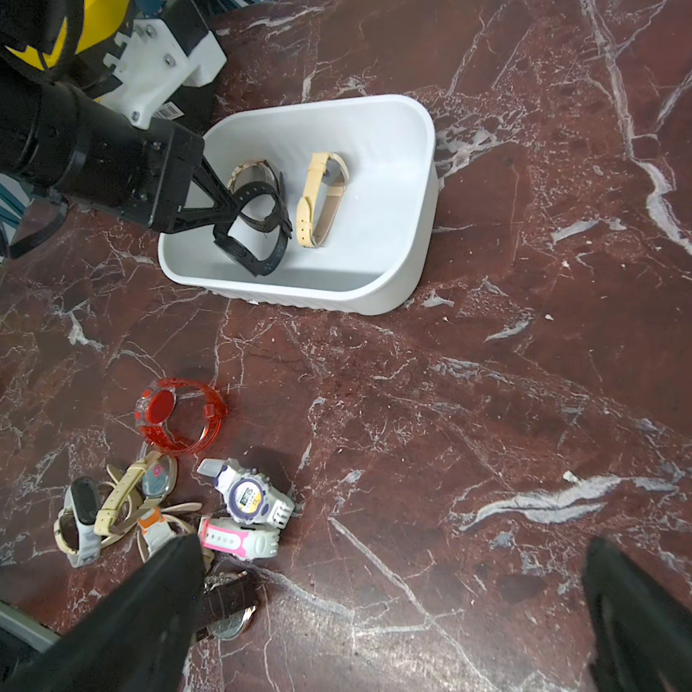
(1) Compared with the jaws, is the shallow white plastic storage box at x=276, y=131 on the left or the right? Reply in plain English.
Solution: From what I can see, left.
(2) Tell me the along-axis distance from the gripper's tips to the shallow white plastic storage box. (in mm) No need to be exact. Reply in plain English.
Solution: 355 mm in the pointing direction.
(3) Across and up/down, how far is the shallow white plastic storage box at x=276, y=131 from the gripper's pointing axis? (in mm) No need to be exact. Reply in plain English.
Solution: It's 104 mm left and 71 mm up in the gripper's frame.
